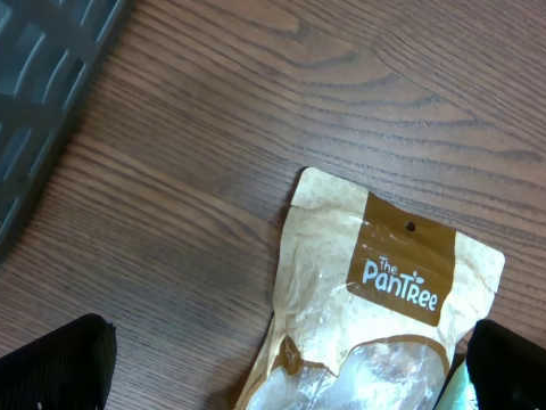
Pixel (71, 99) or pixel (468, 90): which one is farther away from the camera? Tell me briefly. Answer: Pixel (468, 90), it's more distant.
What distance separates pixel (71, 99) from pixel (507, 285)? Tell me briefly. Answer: About 0.298 meters, straight-line.
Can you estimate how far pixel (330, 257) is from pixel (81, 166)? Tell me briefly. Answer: Straight line: 0.159 meters.
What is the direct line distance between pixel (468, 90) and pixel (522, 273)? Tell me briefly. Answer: They're about 0.132 meters apart.
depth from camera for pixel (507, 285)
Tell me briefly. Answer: Roughly 0.250 meters from the viewpoint.
